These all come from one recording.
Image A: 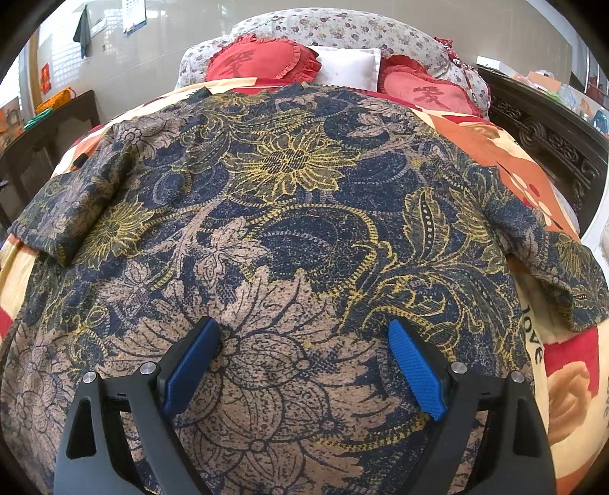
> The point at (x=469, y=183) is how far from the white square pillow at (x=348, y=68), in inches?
26.7
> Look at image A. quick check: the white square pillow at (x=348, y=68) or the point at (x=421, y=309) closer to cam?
point at (x=421, y=309)
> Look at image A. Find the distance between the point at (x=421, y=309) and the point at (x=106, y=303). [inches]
7.5
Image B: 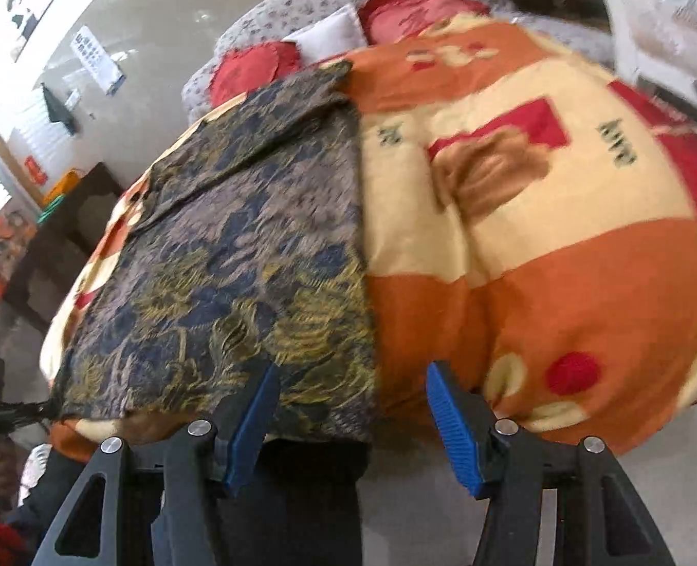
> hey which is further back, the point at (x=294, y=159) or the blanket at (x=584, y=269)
point at (x=294, y=159)
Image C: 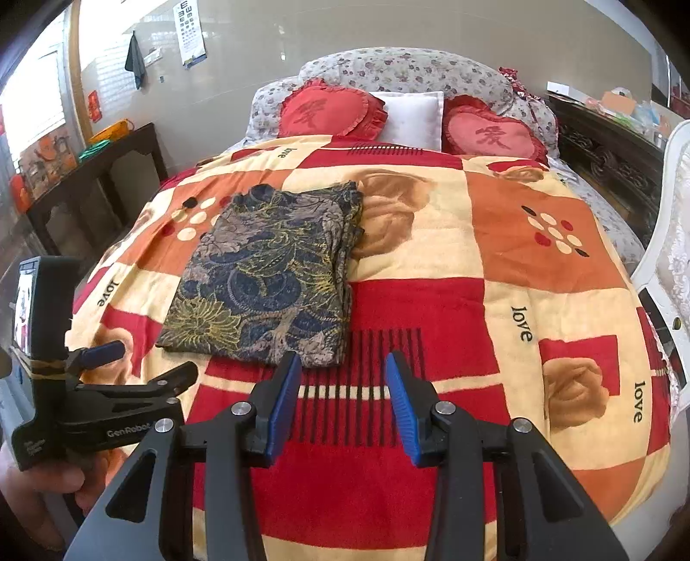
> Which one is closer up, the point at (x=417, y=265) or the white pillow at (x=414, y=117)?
point at (x=417, y=265)
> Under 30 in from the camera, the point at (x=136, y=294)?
yep
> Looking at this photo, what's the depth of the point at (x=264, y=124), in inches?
36.8
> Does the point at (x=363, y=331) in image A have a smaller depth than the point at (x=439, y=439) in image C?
nope
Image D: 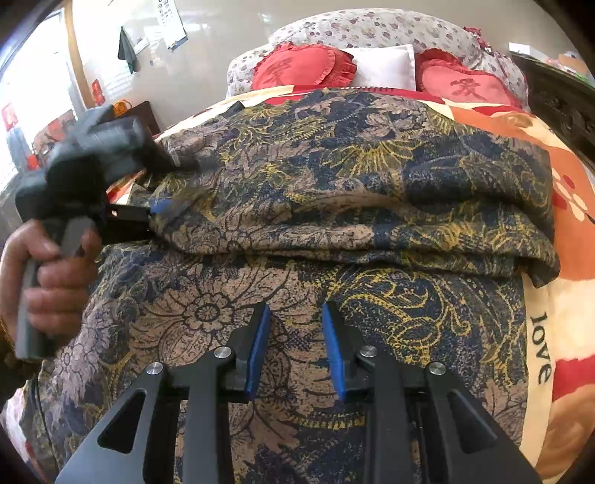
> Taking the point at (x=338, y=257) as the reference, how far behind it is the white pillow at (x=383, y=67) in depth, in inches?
15.4
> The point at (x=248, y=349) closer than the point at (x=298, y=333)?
yep
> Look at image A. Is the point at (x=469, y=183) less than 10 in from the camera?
yep
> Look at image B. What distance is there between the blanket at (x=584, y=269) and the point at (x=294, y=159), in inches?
11.2
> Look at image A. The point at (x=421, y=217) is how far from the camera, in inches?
5.6
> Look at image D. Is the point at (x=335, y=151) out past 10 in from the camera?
nope
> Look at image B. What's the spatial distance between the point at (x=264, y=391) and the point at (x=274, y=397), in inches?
0.4
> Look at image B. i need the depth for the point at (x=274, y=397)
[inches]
4.1
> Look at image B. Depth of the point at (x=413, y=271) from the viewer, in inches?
7.3
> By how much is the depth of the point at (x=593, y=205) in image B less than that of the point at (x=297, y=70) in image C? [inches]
33.1
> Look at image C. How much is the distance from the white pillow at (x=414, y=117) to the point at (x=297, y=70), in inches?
30.0
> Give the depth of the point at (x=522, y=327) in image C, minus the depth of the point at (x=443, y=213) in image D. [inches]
5.4
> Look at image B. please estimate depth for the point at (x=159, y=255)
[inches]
13.2
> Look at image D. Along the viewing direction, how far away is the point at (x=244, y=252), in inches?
6.1
